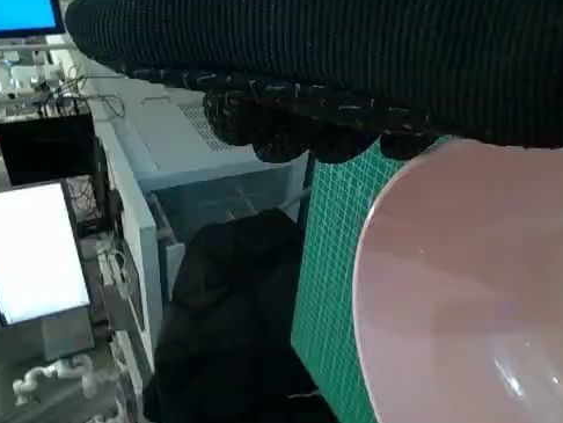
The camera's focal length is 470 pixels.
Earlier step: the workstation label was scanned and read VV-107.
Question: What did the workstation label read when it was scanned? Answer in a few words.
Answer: It read VV-107

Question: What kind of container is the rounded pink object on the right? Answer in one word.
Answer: Bowl

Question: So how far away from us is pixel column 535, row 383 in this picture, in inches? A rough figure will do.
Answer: 7

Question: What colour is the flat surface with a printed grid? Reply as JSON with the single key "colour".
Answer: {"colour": "green"}

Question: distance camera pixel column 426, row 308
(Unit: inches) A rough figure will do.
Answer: 7

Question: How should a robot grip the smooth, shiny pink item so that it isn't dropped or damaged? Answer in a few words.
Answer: Gently but securely, by the rim

